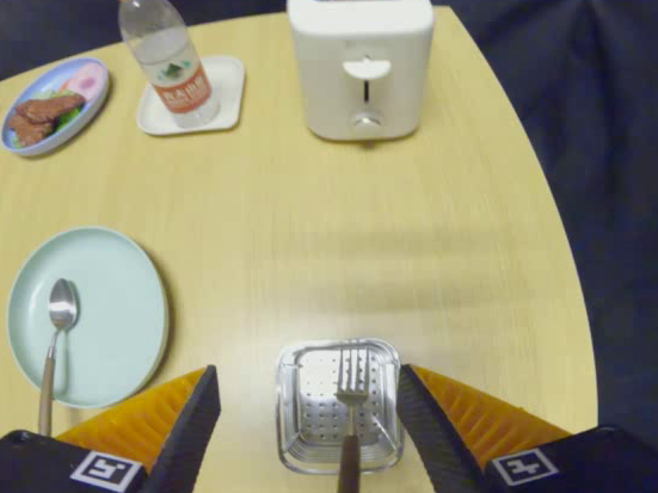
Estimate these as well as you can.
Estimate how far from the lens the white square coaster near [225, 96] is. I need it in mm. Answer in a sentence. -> The range from the camera to the white square coaster near [225, 96] is 441 mm.
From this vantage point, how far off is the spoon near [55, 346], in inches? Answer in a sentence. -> Relative to the camera, the spoon near [55, 346] sits at a depth of 11.7 in.
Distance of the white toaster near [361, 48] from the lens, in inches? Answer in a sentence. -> From the viewpoint of this photo, the white toaster near [361, 48] is 10.4 in away.
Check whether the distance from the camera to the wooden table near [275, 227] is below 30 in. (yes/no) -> Yes.
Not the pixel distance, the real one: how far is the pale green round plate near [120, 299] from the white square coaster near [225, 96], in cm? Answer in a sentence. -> The segment joining the pale green round plate near [120, 299] and the white square coaster near [225, 96] has a length of 30.9 cm.
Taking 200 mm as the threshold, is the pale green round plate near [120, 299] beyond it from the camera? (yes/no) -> Yes.
